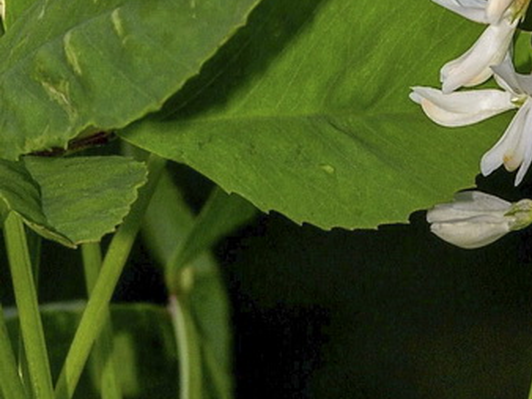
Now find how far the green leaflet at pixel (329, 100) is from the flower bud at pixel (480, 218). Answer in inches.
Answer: 0.3 inches.
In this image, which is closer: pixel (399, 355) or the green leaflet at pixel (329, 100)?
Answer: The green leaflet at pixel (329, 100).
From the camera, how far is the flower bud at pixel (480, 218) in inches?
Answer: 2.7 inches.
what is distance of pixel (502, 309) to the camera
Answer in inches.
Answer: 4.1 inches.
